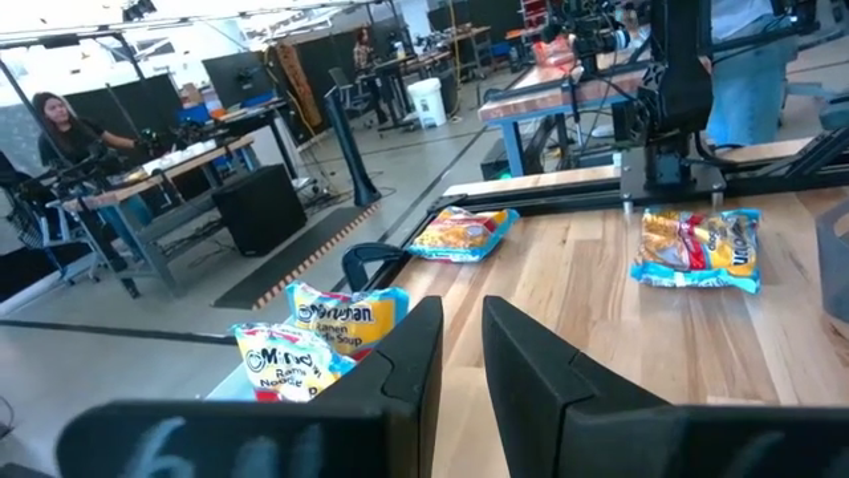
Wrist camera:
the packet at column 697, row 246 depth estimate = 0.43 m.
the packet at column 697, row 246 side relative to gripper (left/right) = Right.
